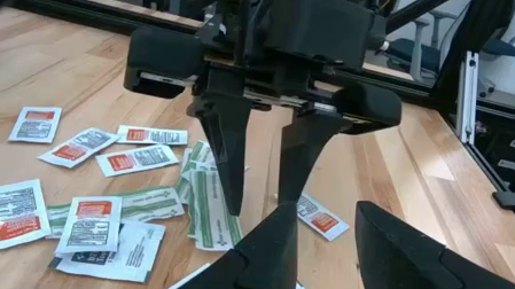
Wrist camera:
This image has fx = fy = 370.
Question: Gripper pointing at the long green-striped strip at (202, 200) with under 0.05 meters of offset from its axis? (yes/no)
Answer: no

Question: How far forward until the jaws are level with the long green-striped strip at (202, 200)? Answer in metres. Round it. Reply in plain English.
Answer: The approach-axis offset between the TCP and the long green-striped strip at (202, 200) is 0.17 meters.

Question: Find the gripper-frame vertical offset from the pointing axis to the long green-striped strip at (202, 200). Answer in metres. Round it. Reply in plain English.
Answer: The gripper's vertical error to the long green-striped strip at (202, 200), expressed in its own frame, is 0.08 meters down.

